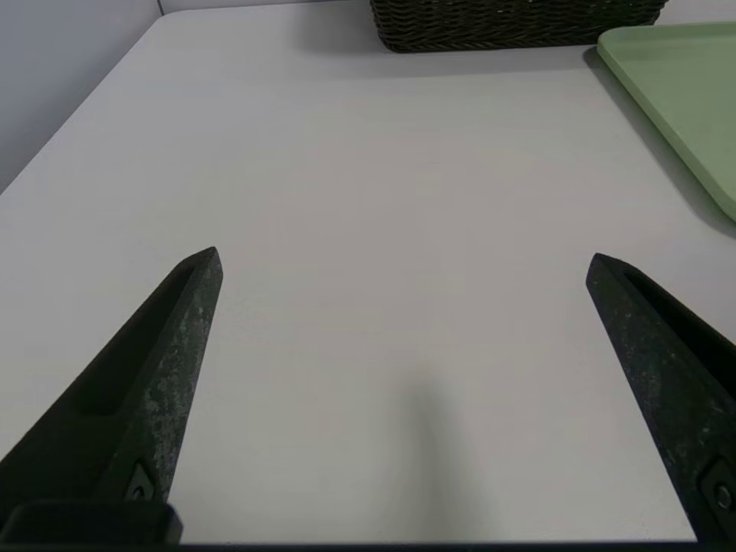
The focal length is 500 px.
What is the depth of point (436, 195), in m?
0.285
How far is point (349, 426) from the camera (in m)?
0.186
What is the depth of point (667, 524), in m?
0.155
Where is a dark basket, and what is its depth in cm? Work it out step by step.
Position in the image: (423, 25)
Endpoints: (376, 26), (621, 26)
Size in the image = 621 - 376 = 245 px
True size ≈ 20.4 cm
Depth = focal length · true size / size in the image = 500 · 20.4 / 245 = 41.6 cm
